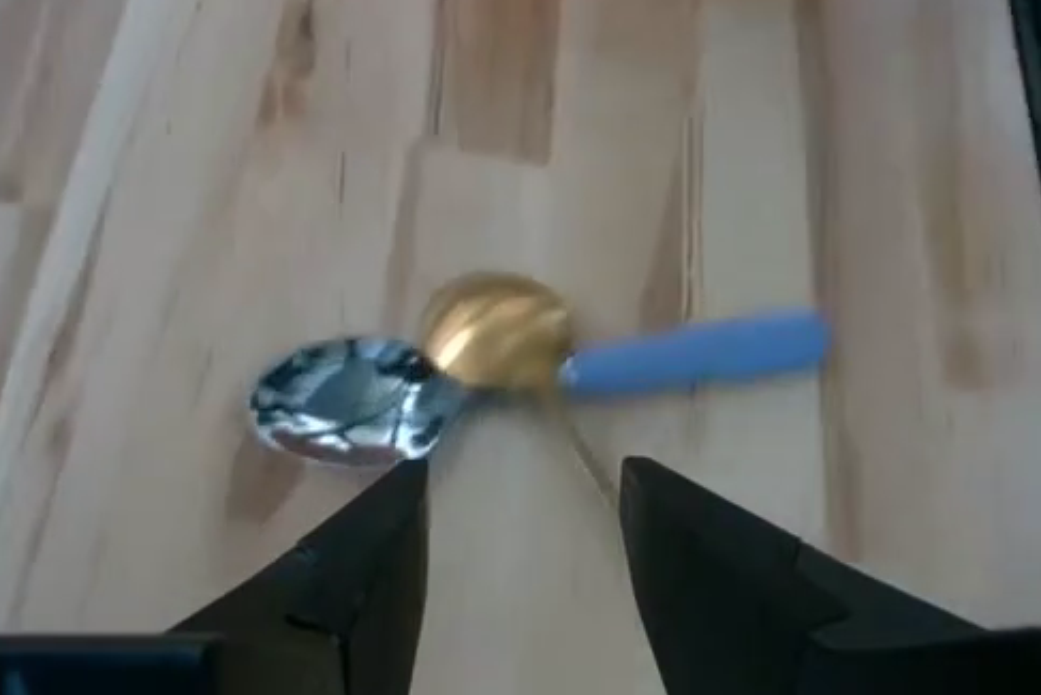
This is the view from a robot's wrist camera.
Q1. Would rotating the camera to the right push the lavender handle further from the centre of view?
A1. no

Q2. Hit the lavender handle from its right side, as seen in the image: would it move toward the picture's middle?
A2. yes

